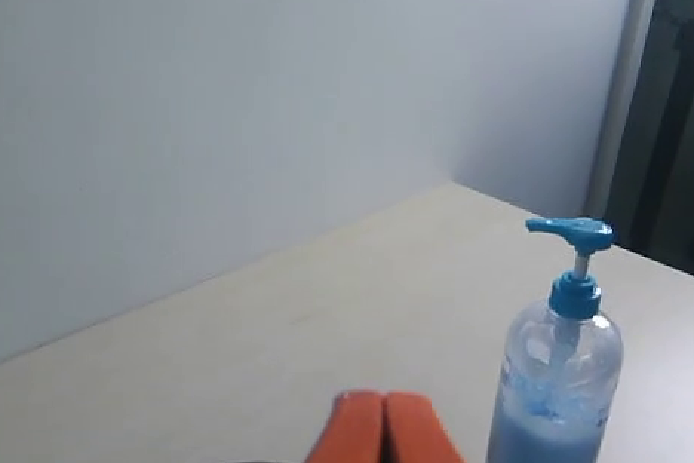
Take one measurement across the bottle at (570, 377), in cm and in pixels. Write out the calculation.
Physical size ≈ 8.2 cm
Edges: (503, 365), (615, 385)
Apparent size = √((615 − 503)² + (385 − 365)²) = 114 px
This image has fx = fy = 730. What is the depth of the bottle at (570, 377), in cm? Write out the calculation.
Depth = focal length × physical size / apparent size = 730 × 8.2 / 114 = 52.5 cm
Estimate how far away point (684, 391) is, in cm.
76.9
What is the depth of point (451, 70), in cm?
110.6
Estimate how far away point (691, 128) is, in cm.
236.8
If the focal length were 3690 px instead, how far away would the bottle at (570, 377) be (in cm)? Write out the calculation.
Depth = focal length × physical size / apparent size = 3690 × 8.2 / 114 = 265.4 cm
